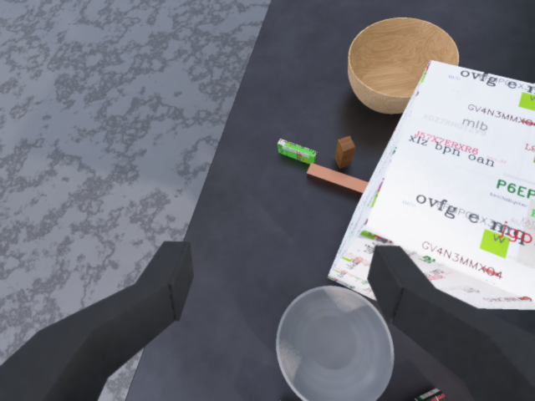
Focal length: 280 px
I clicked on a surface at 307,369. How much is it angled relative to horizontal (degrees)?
30
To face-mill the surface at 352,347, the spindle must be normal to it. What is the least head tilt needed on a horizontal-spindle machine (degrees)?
88
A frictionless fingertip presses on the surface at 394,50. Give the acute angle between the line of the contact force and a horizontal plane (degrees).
29
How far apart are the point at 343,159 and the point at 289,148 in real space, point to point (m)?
0.08
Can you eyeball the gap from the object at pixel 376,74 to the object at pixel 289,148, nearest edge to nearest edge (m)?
0.10
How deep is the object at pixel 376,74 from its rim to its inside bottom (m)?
0.06
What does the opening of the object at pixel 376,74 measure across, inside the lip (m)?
0.14
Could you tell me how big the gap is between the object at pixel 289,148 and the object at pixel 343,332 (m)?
0.17
